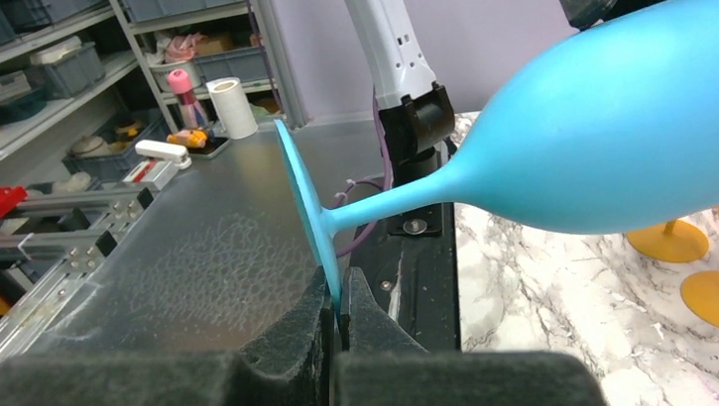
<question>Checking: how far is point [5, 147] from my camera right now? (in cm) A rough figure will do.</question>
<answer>169</answer>
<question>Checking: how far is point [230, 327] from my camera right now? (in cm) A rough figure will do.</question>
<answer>48</answer>
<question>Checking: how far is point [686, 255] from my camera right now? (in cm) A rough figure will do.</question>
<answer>44</answer>
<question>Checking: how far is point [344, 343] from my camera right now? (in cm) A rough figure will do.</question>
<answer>8</answer>
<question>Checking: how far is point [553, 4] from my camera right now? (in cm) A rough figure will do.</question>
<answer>71</answer>
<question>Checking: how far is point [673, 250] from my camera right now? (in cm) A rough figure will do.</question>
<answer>45</answer>
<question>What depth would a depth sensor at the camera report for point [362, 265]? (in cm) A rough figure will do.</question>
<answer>52</answer>
